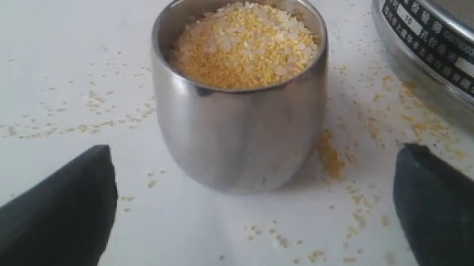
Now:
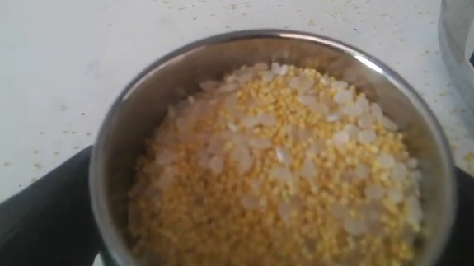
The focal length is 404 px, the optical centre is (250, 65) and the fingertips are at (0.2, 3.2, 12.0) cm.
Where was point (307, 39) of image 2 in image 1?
out of view
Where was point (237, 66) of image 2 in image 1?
[224, 4]
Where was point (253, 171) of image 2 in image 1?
[232, 52]
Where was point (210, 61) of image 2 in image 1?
[209, 1]
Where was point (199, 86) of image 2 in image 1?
[203, 14]
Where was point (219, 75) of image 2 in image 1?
[214, 9]
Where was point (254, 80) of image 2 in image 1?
[234, 10]
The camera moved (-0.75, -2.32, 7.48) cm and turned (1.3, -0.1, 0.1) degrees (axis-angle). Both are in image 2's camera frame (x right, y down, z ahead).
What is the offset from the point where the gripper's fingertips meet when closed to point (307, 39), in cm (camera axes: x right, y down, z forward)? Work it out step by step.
Match in image 1: out of view, so can't triangulate
Estimated depth ~ 10.1 cm
Right of the camera = (x - centre x) * depth / focal length = (307 - 250) * 10.1 / 404 = 1.4 cm
Down from the camera = (y - centre y) * depth / focal length = (39 - 65) * 10.1 / 404 = -0.6 cm
Offset = (right, down, depth) - fingertips = (1.4, -0.6, 10.1) - (0.2, 3.2, 12.0) = (1.2, -3.8, -1.9) cm
If I closed now, would that point be between the fingertips? no
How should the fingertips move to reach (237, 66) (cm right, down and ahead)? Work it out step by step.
Match in image 1: (224, 4)
Lens distortion: small
With the camera's turn undone = (224, 4) rotated by (-1.3, 0.1, -0.1) degrees = (225, 13)
Disparity in y = 13 - 66 = -53 px
Pixels from centre = 13 - 65 = -52 px
Depth = (focal length * move down - pixels from centre * move ahead) / disparity = (404 * (-2.32) - (-52) * 7.48) / (-53) = (-937.28 - (-388.96)) / (-53) = -548.32 / (-53) = 10.3 cm
Right of the camera = (x - centre x) * depth / focal length = (237 - 250) * 10.3 / 404 = -0.3 cm
Down from the camera = (y - centre y) * depth / focal length = (66 - 65) * 10.3 / 404 = 0.0 cm
Offset = (right, down, depth) - fingertips = (-0.3, 0.0, 10.3) - (0.2, 3.2, 12.0) = (-0.5, -3.2, -1.7) cm
If I closed now, would that point be between the fingertips? no
